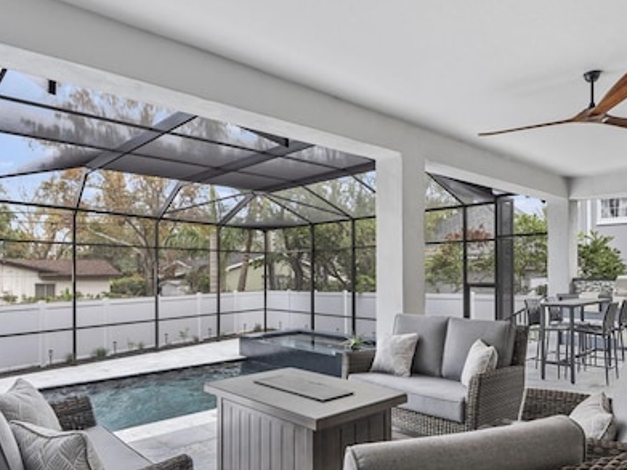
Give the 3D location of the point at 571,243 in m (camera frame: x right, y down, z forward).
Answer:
(4.42, 0.13, 7.76)

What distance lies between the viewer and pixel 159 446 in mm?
3695

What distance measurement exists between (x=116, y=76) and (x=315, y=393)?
240 centimetres

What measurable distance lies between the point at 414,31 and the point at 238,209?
23.1ft

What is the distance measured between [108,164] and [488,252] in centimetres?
573

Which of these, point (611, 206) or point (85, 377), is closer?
point (85, 377)

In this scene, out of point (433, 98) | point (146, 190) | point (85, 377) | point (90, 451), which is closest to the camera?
point (90, 451)

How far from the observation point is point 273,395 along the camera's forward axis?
2.81 metres

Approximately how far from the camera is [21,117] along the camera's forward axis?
17.5ft

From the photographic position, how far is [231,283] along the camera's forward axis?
10.9 metres

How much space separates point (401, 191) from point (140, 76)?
269cm

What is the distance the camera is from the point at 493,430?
107 centimetres

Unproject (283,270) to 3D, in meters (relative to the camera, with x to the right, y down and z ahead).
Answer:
(-0.63, 0.83, 11.06)

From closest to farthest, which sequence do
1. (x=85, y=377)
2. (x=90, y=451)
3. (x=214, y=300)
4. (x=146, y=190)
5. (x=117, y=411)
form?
(x=90, y=451) < (x=117, y=411) < (x=85, y=377) < (x=146, y=190) < (x=214, y=300)

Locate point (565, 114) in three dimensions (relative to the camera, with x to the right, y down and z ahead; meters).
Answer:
(2.59, -1.23, 4.77)

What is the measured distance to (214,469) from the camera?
320cm

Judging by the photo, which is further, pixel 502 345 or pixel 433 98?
pixel 433 98

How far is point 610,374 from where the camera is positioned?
5621 millimetres

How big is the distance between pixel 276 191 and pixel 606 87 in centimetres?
590

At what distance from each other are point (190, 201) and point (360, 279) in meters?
3.47

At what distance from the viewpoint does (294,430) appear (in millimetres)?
2509

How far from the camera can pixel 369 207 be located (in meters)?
8.70
